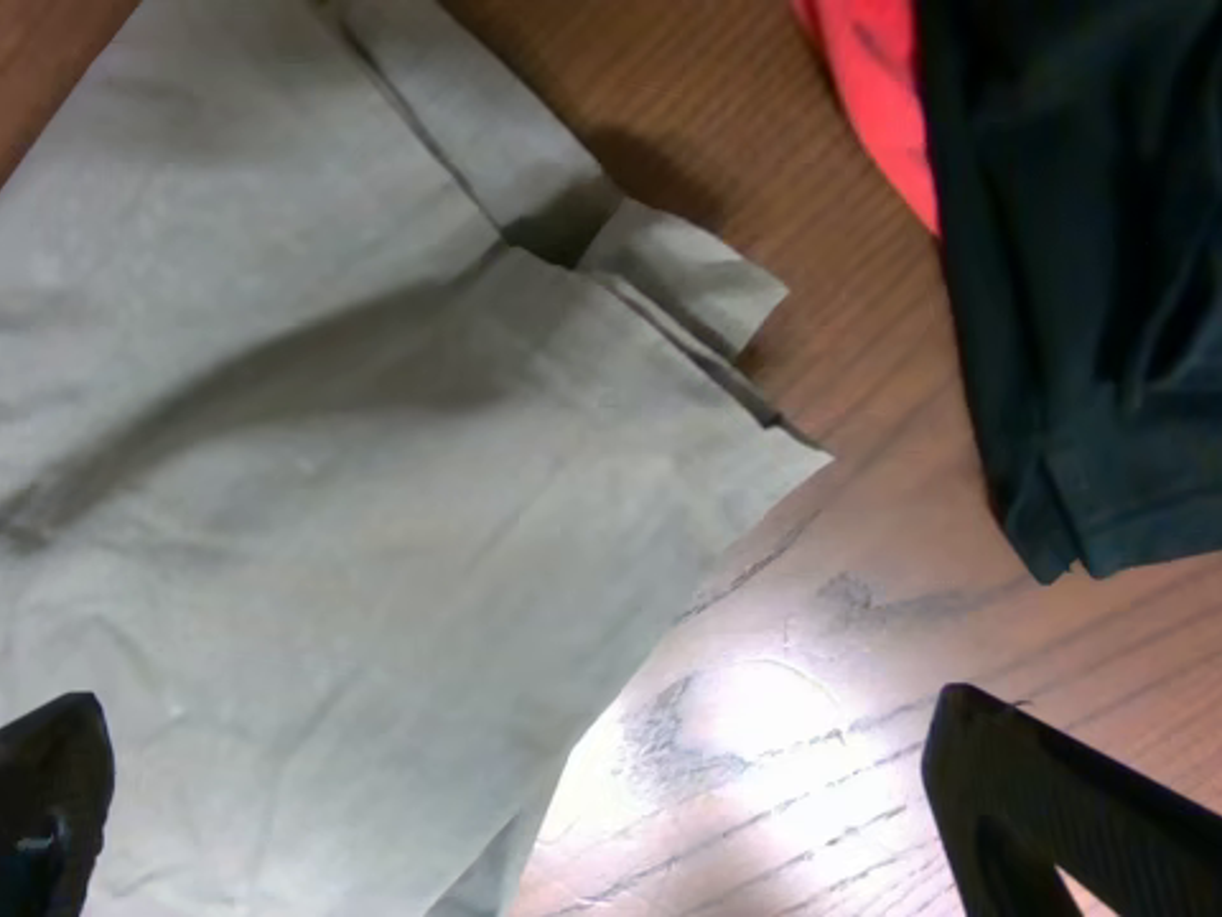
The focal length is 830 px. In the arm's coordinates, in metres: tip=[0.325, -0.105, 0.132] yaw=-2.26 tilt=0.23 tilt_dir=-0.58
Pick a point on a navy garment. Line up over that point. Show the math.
Navy garment: pixel (1134, 113)
Going straight down, the gripper lands at: (526, 504)
Error right in the image ≈ 0.136 m
Error up in the image ≈ 0.093 m
Image right, in the arm's axes = (cos(yaw), sin(yaw)) = (cos(-2.26), sin(-2.26)) = (-0.636, -0.772)
Image up, in the arm's axes = (-sin(yaw), cos(yaw)) = (0.772, -0.636)
Move = error right * image right + error up * image up = 0.136 * (-0.636, -0.772) + 0.093 * (0.772, -0.636) = (-0.015, -0.164) m
New position = tip + move = (0.325, -0.105) + (-0.015, -0.164) = (0.310, -0.269) m
Distance to move = sqrt((-0.015)^2 + (-0.164)^2) = 0.165 m
Lined up to begin with (within 0.02 m)? 0.165 >= 0.02, so no
